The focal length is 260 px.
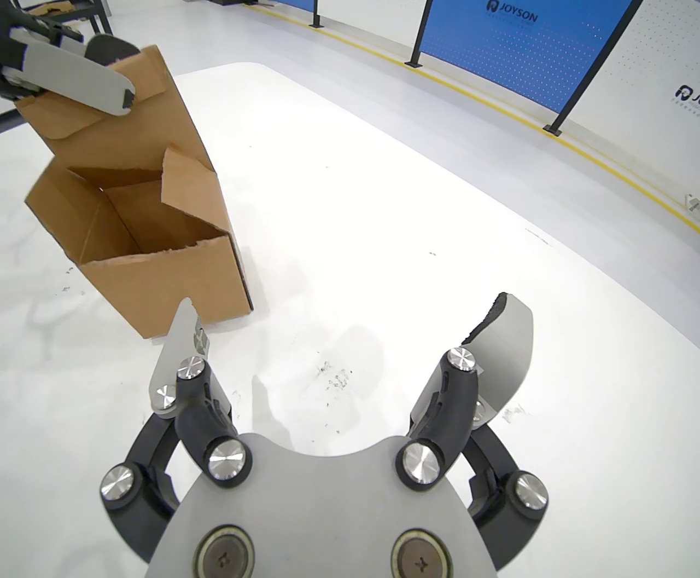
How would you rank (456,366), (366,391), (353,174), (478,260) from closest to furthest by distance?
(456,366), (366,391), (478,260), (353,174)

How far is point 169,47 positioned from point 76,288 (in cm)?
325.1

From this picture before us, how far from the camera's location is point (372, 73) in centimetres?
222.0

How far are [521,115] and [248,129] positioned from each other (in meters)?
2.68

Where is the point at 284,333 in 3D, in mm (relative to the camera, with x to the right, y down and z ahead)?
(-42, 40, 223)

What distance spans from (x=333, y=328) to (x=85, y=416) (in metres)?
0.19

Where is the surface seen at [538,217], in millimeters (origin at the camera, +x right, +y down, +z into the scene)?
(1149, -387, 1382)

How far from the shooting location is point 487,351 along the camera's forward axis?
0.08m

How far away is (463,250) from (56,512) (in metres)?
0.39

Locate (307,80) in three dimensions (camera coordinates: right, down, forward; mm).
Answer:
(-208, -1665, 2046)

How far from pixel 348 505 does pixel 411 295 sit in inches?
8.35

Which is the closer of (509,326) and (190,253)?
(509,326)

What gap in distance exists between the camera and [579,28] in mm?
1477

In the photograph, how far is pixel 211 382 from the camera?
8.5 cm

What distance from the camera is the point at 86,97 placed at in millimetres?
125

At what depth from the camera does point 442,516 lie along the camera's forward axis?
0.05m

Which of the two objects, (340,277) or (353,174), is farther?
(353,174)

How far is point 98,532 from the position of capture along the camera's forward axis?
0.15 metres

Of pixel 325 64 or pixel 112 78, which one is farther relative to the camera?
pixel 325 64

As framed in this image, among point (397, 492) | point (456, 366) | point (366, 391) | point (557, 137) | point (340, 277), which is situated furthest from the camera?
point (557, 137)

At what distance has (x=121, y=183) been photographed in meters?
0.18

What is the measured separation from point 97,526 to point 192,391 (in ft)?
0.56

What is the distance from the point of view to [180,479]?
16.5 centimetres
